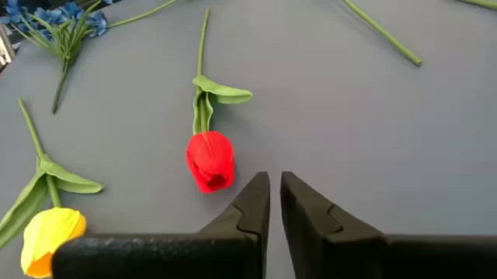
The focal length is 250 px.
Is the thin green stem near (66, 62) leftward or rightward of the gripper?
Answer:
Left, no doubt.
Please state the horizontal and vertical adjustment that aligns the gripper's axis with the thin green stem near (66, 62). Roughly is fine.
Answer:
It's 31 cm to the left and 3 cm up in the gripper's frame.
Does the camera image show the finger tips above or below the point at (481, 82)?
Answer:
In the camera image, the finger tips are below the point at (481, 82).
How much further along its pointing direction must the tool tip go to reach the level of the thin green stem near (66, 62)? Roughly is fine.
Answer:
32 cm in the pointing direction.
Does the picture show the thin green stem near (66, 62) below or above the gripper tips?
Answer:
In the picture, the thin green stem near (66, 62) is above the gripper tips.
